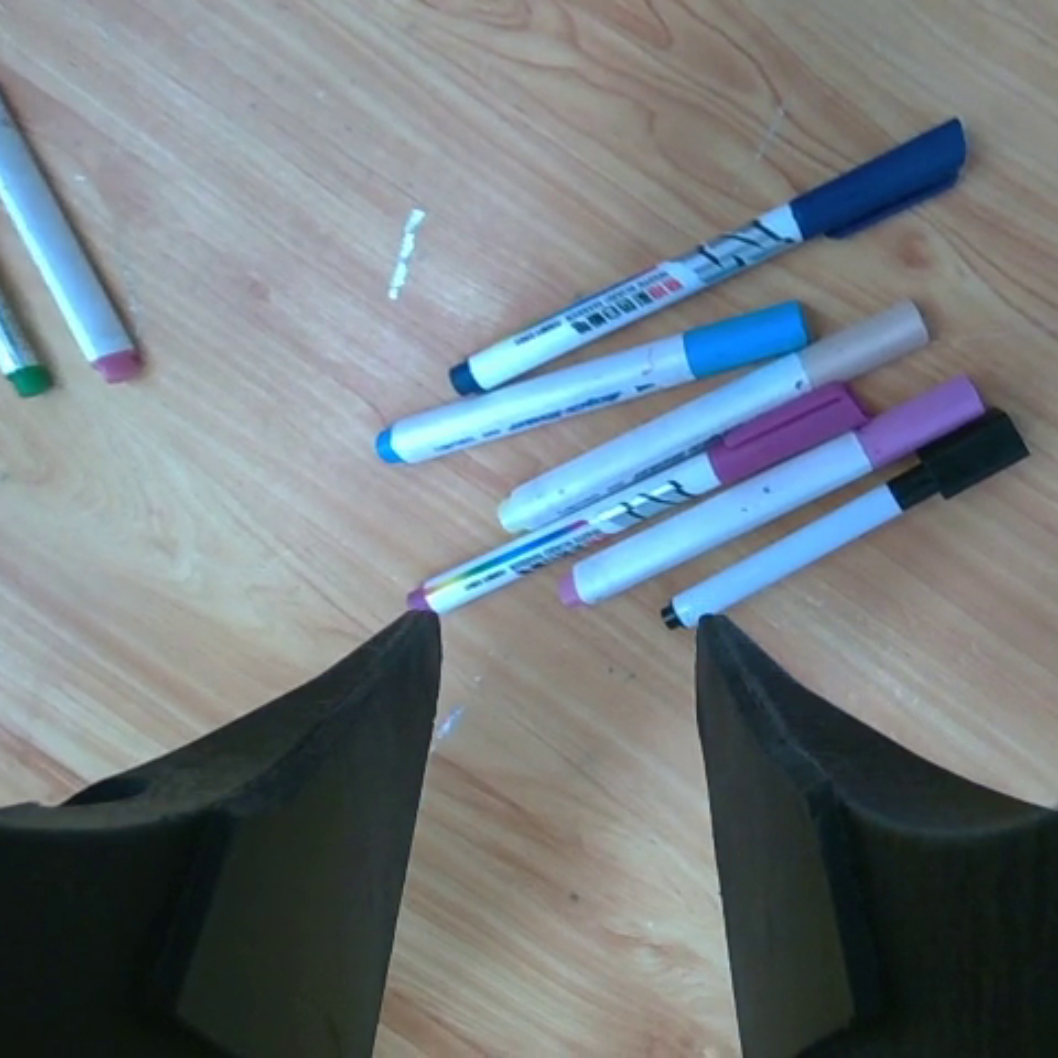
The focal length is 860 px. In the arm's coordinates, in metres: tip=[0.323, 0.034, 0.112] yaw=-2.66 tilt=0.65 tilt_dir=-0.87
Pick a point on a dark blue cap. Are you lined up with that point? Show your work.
Dark blue cap: pixel (884, 177)
Where the gripper would land if lowered vertically: (634, 520)
Offset right in the image ≈ 0.060 m
Offset up in the image ≈ 0.087 m
Image right, in the arm's axes = (cos(yaw), sin(yaw)) = (cos(-2.66), sin(-2.66)) = (-0.886, -0.463)
Image up, in the arm's axes = (-sin(yaw), cos(yaw)) = (0.463, -0.886)
Move = offset right * image right + offset up * image up = 0.060 * (-0.886, -0.463) + 0.087 * (0.463, -0.886) = (-0.013, -0.105) m
Goal = tip + move = (0.323, 0.034) + (-0.013, -0.105) = (0.310, -0.071) m
Distance to move = sqrt((-0.013)^2 + (-0.105)^2) = 0.106 m
Lined up (within 0.02 m)? 0.106 >= 0.02, so no
